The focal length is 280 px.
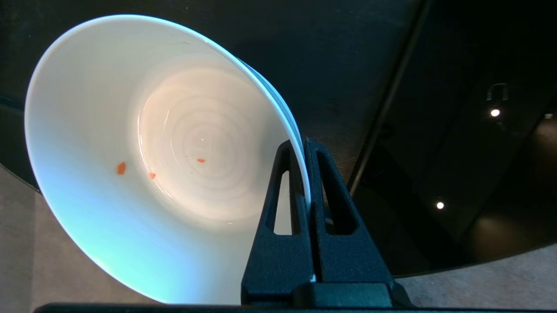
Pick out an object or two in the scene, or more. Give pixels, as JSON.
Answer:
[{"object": "dish", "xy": [144, 164]}]

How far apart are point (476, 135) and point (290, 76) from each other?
0.155 metres

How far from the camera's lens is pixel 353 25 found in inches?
8.35

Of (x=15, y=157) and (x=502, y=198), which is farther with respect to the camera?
(x=15, y=157)

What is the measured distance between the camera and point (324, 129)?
236 millimetres

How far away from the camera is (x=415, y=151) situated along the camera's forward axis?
23.2 centimetres

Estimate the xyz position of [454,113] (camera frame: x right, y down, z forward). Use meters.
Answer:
(0.137, -0.037, 0.221)

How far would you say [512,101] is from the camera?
0.693ft

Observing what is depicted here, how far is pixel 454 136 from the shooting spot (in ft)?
0.737

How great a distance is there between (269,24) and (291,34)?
0.065ft

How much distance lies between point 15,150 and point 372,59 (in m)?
0.369

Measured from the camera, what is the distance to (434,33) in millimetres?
207

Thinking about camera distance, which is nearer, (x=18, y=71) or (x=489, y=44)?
(x=489, y=44)

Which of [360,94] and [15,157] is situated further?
[15,157]

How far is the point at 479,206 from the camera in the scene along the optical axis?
0.765 ft

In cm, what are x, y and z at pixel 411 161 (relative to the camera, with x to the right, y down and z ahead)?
(10.9, 0.1, 23.4)

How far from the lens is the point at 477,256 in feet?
0.802

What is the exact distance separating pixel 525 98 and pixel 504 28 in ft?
0.177
